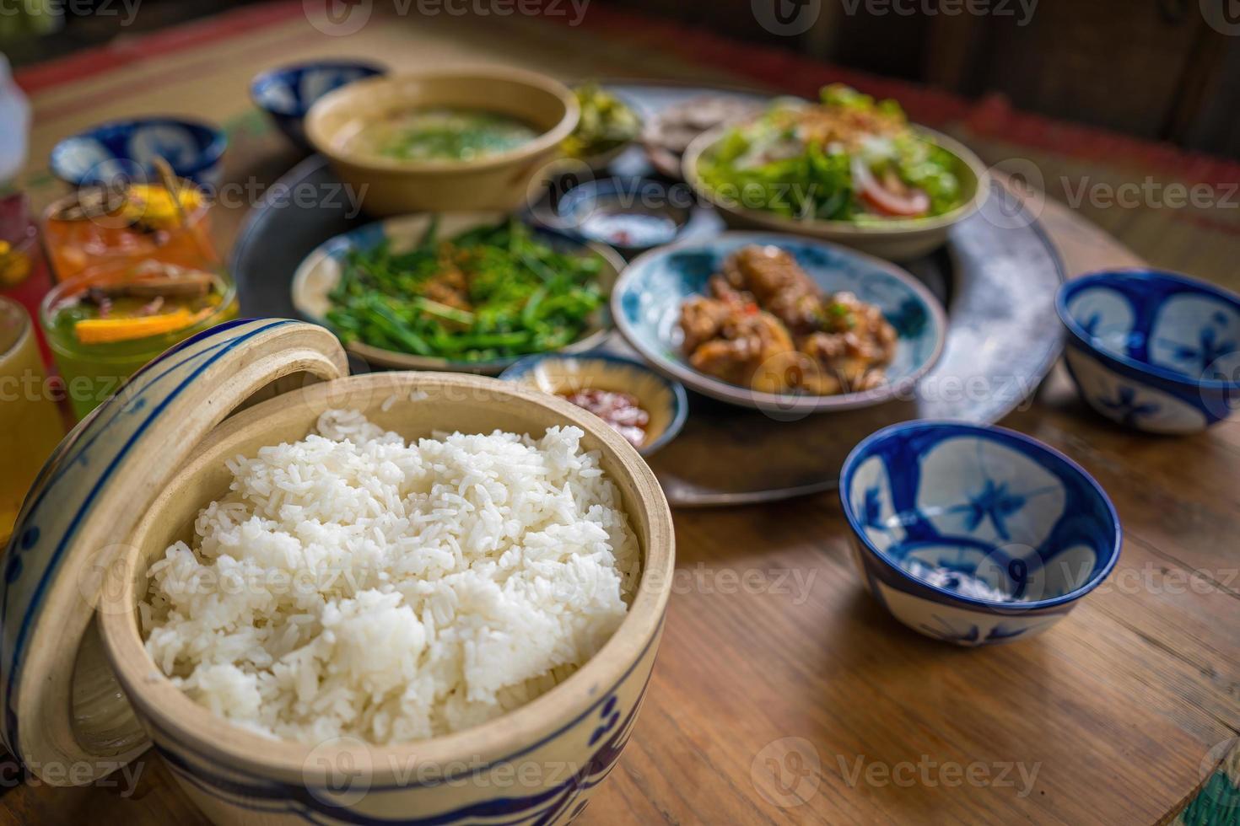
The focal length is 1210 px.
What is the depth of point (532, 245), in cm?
77.4
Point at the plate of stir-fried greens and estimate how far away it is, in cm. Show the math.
Position in the image: (456, 290)
Edges: (293, 290), (608, 292)
Size in the image = √((608 − 293)² + (292 − 290)²) = 315 px
Physical size ≈ 19.2 cm
Depth = focal length × physical size / size in the image = 1210 × 19.2 / 315 = 73.8 cm
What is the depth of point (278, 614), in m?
0.45
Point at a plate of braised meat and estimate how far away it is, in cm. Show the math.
Position in the image: (780, 322)
Edges: (611, 300), (941, 342)
Size in the image = √((941 − 611)² + (342 − 300)²) = 333 px
Physical size ≈ 19.0 cm
Depth = focal length × physical size / size in the image = 1210 × 19.0 / 333 = 69.0 cm
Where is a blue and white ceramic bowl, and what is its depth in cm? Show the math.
Position in the image: (825, 265)
Edges: (611, 297), (946, 329)
Size in the image = √((946 − 611)² + (329 − 297)²) = 337 px
Physical size ≈ 19.8 cm
Depth = focal length × physical size / size in the image = 1210 × 19.8 / 337 = 71.1 cm
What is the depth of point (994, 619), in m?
0.51
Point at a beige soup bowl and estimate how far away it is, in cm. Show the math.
Position in the image: (444, 174)
Edges: (315, 147), (575, 126)
Size in the image = √((575 − 315)² + (147 − 126)²) = 261 px
Physical size ≈ 17.9 cm
Depth = focal length × physical size / size in the image = 1210 × 17.9 / 261 = 83.0 cm
